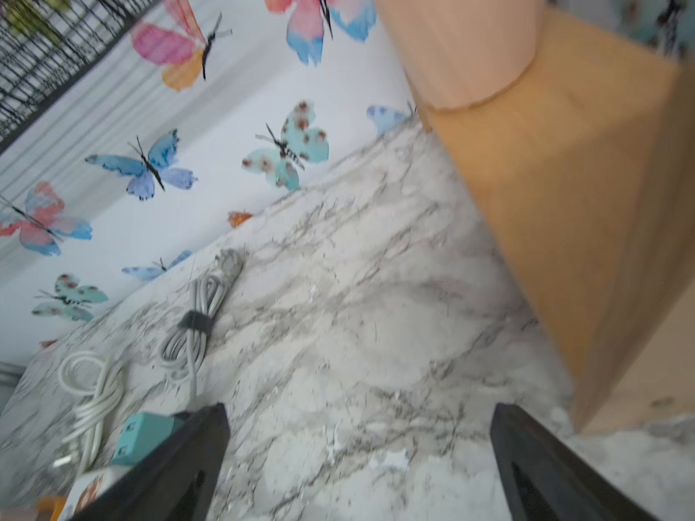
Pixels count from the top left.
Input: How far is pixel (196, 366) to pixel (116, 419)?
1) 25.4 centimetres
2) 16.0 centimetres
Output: 2)
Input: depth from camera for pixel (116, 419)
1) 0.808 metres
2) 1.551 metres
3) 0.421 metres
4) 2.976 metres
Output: 3)
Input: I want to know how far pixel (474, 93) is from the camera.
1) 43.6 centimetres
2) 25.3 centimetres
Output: 2)
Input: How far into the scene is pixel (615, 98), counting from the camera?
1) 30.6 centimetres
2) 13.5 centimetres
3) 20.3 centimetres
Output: 3)
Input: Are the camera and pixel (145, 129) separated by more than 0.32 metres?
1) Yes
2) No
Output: 1)
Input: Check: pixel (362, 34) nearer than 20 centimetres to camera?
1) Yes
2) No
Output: 2)
